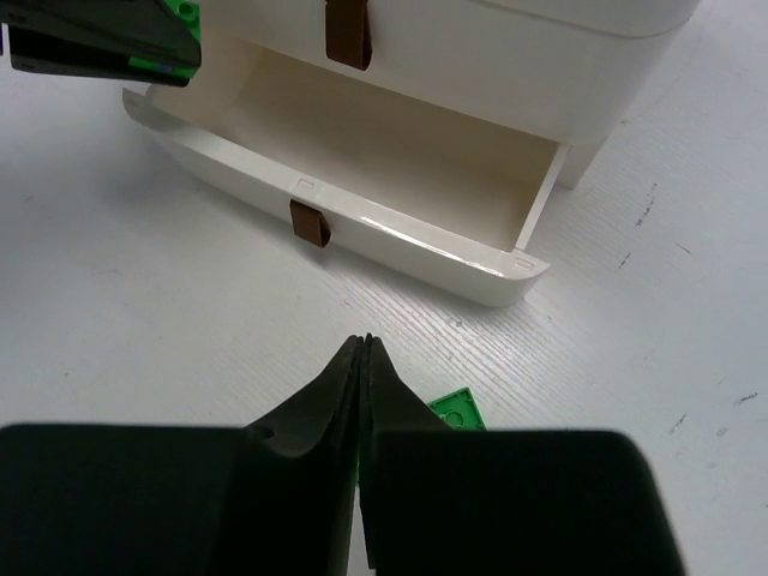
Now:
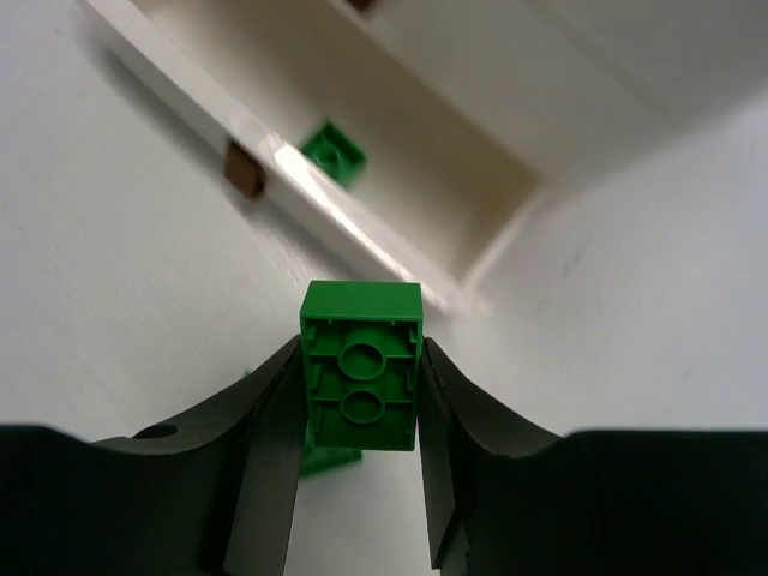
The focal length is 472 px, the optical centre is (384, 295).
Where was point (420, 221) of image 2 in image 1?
[468, 224]
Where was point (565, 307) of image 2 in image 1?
[630, 261]
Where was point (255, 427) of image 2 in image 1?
on the gripper
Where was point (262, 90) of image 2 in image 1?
[308, 162]
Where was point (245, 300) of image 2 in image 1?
[338, 333]
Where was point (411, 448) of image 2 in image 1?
moved
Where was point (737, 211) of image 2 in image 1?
out of view
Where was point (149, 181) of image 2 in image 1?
[240, 260]
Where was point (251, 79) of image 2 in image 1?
[298, 157]
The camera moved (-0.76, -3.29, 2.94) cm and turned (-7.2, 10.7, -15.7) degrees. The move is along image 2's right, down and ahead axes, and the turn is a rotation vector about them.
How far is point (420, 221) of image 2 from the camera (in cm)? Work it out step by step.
Same point in image 1: (468, 224)
Lens distortion: small
Without the rotation = (468, 224) rotated by (7.2, -10.7, 15.7) degrees = (405, 178)
Disparity in y = 178 - 221 = -43 px
Pixels from centre = 178 - 295 = -117 px
Depth = (focal length * move down - pixels from centre * move ahead) / disparity = (472 * (-3.29) - (-117) * 2.94) / (-43) = (-1552.88 - (-343.98)) / (-43) = -1208.9 / (-43) = 28.1 cm
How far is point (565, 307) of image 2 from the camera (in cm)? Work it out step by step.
Same point in image 1: (630, 261)
Lens distortion: small
Without the rotation = (630, 261) rotated by (7.2, -10.7, 15.7) degrees = (537, 258)
Disparity in y = 258 - 307 = -49 px
Pixels from centre = 258 - 295 = -37 px
Depth = (focal length * move down - pixels from centre * move ahead) / disparity = (472 * (-3.29) - (-37) * 2.94) / (-49) = (-1552.88 - (-108.78)) / (-49) = -1444.1 / (-49) = 29.5 cm
